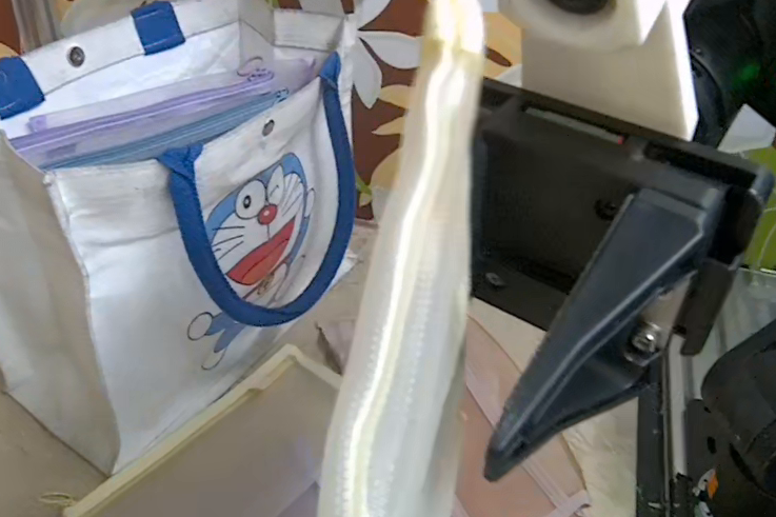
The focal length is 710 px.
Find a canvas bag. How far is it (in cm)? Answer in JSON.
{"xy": [132, 322], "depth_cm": 47.1}
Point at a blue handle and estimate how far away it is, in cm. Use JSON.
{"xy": [180, 160], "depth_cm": 41.2}
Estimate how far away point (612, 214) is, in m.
0.203
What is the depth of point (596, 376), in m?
0.203
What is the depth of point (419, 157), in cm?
12.4
